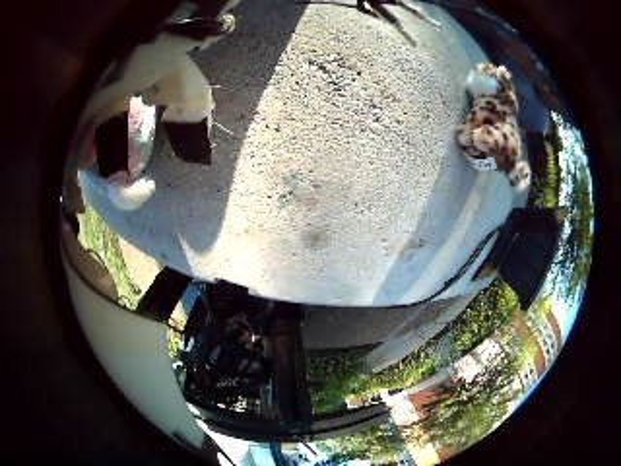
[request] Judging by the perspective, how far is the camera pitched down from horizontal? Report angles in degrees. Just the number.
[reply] 58
